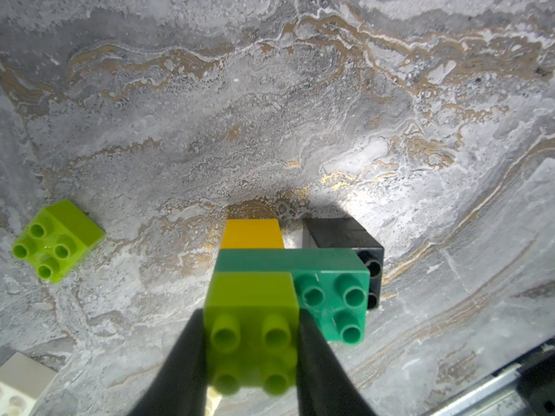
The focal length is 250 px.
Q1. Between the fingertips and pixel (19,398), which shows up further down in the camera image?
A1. pixel (19,398)

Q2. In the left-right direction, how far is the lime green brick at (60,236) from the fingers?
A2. 10 centimetres to the left

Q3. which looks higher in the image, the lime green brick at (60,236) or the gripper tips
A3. the lime green brick at (60,236)

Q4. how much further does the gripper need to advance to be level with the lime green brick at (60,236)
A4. about 4 centimetres

